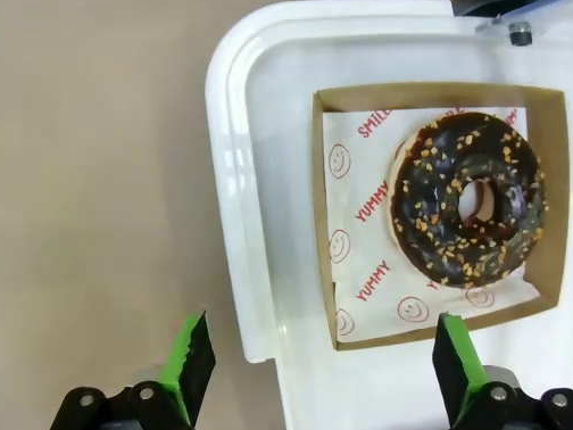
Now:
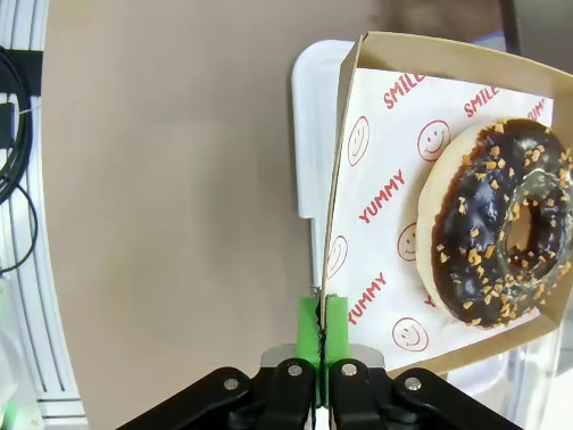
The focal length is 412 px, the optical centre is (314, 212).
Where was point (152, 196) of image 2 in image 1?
[32, 310]
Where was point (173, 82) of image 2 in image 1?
[27, 131]
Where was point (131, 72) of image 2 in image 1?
out of view
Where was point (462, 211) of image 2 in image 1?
moved
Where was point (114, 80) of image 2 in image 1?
out of view
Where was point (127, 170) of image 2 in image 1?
out of view
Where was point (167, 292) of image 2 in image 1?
out of view
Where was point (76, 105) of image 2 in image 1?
out of view
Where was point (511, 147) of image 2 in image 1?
moved
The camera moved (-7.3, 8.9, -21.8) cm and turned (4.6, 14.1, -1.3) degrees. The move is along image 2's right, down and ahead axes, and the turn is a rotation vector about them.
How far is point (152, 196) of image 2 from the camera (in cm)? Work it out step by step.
Same point in image 1: (32, 310)
Lens distortion: too large to triangulate
Depth by eye ≈ 37.7 cm
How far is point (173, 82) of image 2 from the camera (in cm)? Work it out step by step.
Same point in image 1: (27, 131)
Lens distortion: too large to triangulate
Depth by eye ≈ 37.2 cm
